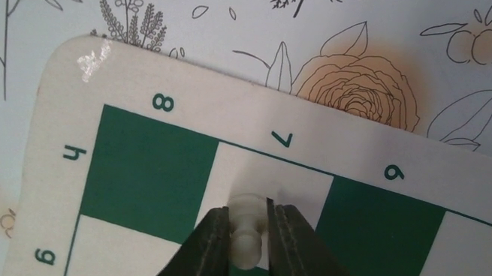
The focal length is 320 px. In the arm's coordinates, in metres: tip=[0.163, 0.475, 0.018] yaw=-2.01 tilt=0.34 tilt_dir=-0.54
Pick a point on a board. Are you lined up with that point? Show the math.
Board: at (162, 136)
Spot straight below the gripper: (255, 224)
Offset right in the image ~ -0.028 m
Offset up in the image ~ 0.025 m
Image right, in the arm's axes = (cos(yaw), sin(yaw)) = (cos(-2.01), sin(-2.01)) = (-0.425, -0.905)
Image up, in the arm's axes = (-sin(yaw), cos(yaw)) = (0.905, -0.425)
Move = offset right * image right + offset up * image up = -0.028 * (-0.425, -0.905) + 0.025 * (0.905, -0.425) = (0.035, 0.015) m
Target = tip + move = (0.163, 0.475) + (0.035, 0.015) = (0.198, 0.490) m
Length of the move = sqrt(0.035**2 + 0.015**2) = 0.038 m
Lined up (within 0.02 m)? 0.038 >= 0.02, so no
